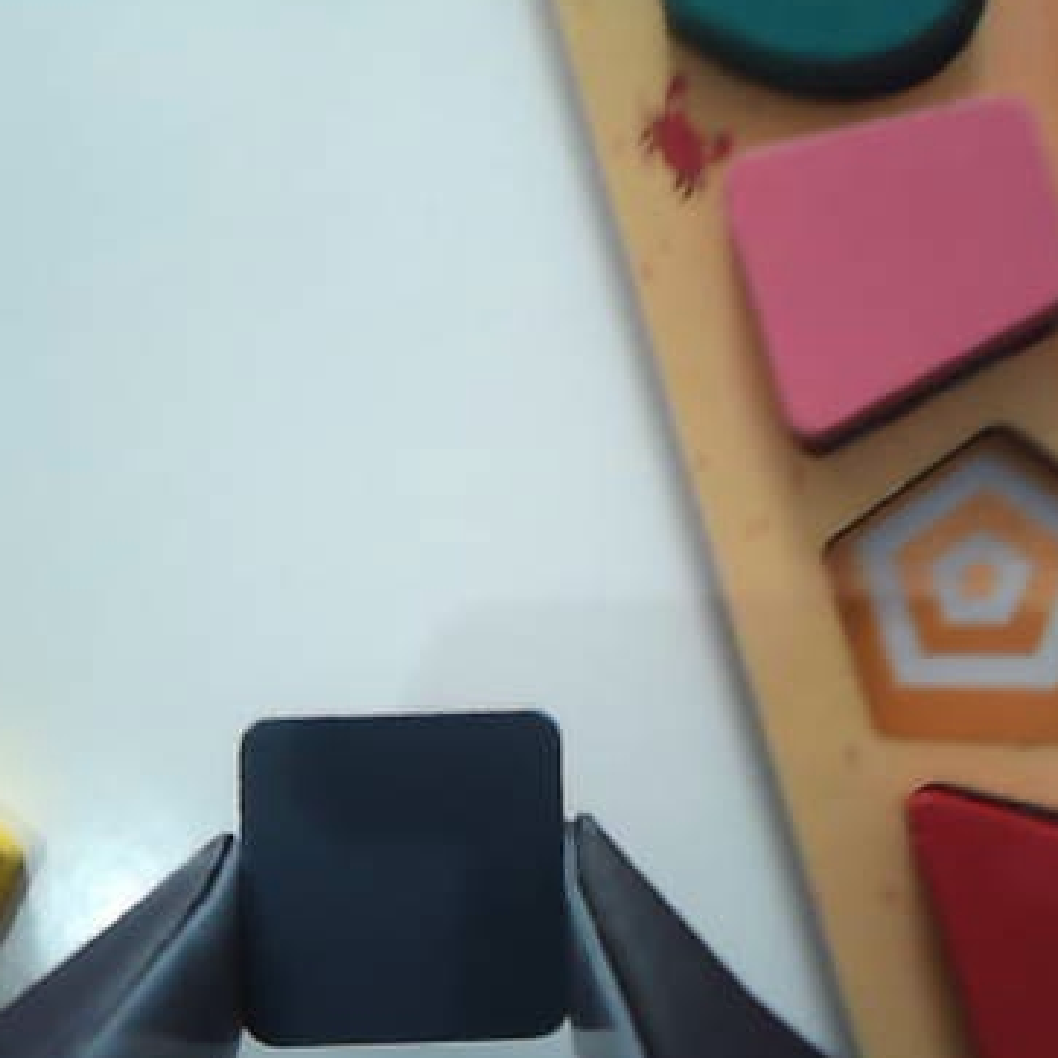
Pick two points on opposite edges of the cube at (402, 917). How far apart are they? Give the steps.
True span ≈ 3.1 cm
Endpoints: (397, 718), (406, 1041)
Span in pixels = √((406 - 397)² + (1041 - 718)²) = 323 px
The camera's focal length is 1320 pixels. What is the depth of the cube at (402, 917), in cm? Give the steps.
Distance = focal length × true span / span in pixels = 1320 × 3.1 / 323 = 12.7 cm
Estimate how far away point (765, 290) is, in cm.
14.8
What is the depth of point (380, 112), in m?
0.165
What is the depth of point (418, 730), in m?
0.129
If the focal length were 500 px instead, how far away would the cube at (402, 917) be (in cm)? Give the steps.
Distance = focal length × true span / span in pixels = 500 × 3.1 / 323 = 4.8 cm
